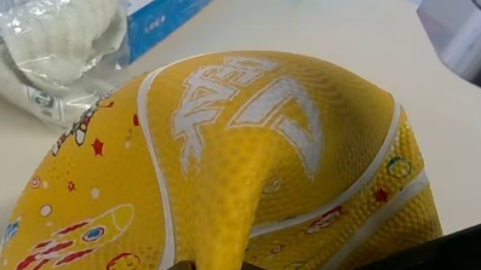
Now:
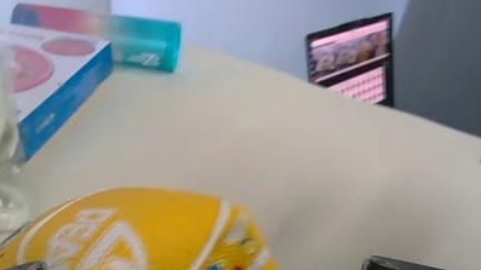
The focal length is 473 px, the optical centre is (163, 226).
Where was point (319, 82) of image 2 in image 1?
hidden
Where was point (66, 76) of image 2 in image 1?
out of view
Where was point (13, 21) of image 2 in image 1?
out of view
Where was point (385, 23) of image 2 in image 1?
out of view
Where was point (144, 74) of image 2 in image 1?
out of view
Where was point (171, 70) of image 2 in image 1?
out of view
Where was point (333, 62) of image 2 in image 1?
out of view
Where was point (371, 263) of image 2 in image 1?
on the gripper
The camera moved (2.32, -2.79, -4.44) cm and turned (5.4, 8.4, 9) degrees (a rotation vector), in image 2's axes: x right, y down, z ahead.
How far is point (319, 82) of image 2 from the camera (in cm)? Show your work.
Match in image 1: hidden, so can't triangulate
Estimated depth ~ 80.2 cm
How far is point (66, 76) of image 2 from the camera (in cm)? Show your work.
Match in image 1: out of view, so can't triangulate
Estimated depth ~ 48.1 cm
